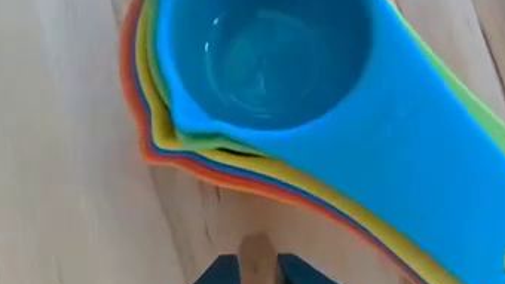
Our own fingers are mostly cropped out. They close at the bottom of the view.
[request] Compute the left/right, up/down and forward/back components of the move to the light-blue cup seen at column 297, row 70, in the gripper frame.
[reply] 1.4 cm to the right, then 3.9 cm up, then 5.2 cm forward.
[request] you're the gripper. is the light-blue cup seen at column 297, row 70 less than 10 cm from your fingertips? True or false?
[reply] True.
